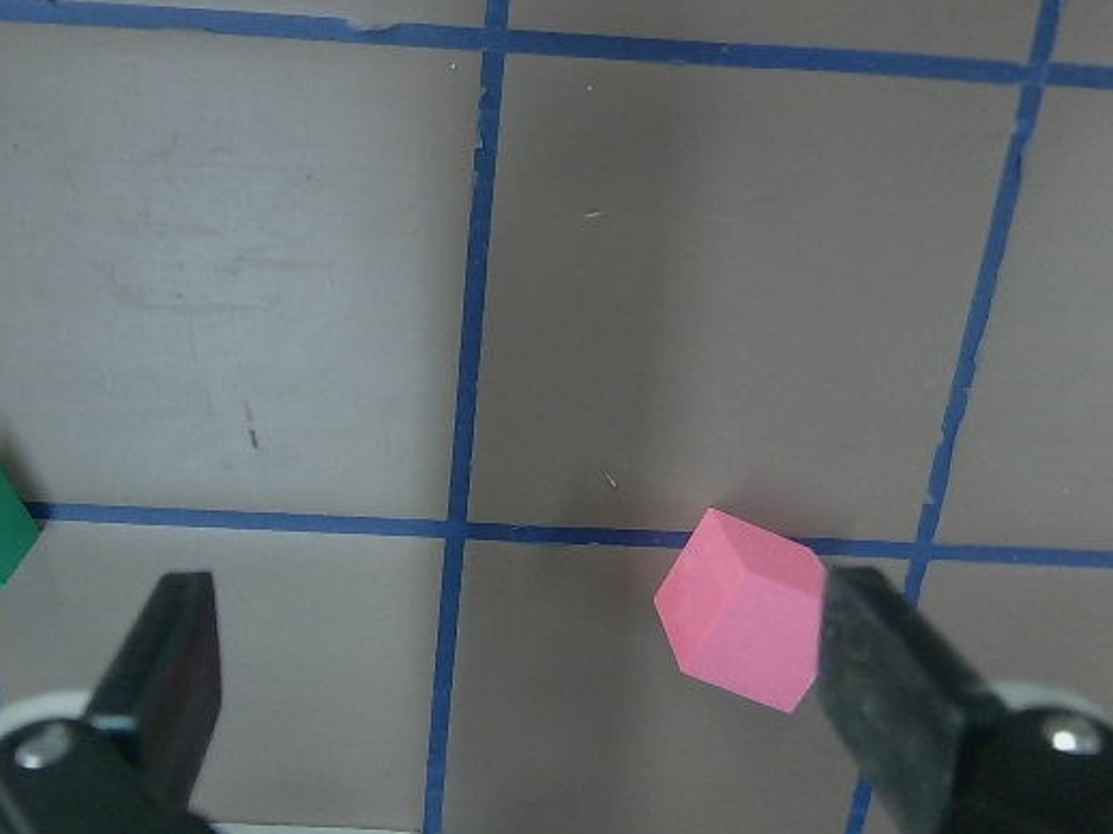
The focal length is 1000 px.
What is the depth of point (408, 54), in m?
0.434
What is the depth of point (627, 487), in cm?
50.1
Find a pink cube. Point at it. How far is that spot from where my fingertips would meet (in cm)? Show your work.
Where the fingertips would meet: at (516, 589), depth ≈ 15.9 cm
Pink cube: at (743, 607), depth ≈ 45.2 cm
Ahead = object depth - fingertip depth = 45.2 - 15.9 = 29.3 cm
Right of the fingertips ≈ 12.3 cm
Down from the fingertips ≈ 7.9 cm
Distance = sqrt(ahead^2 + right^2 + down^2) = sqrt(29.3^2 + 12.3^2 + 7.9^2) = 32.7 cm
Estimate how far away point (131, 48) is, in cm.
43.1
